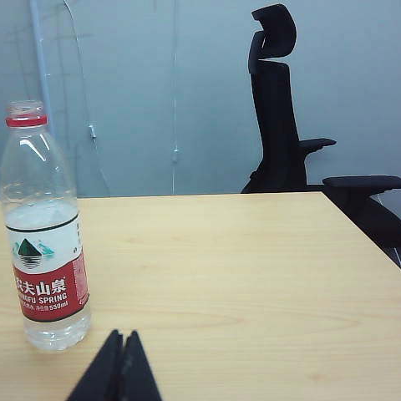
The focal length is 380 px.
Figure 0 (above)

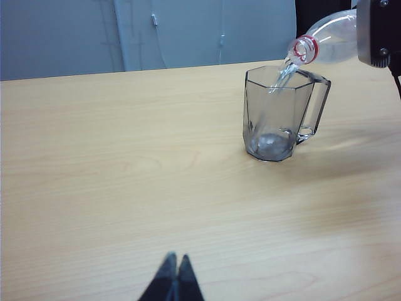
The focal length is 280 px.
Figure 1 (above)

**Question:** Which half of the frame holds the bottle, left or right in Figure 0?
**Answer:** left

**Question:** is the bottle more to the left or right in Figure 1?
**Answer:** right

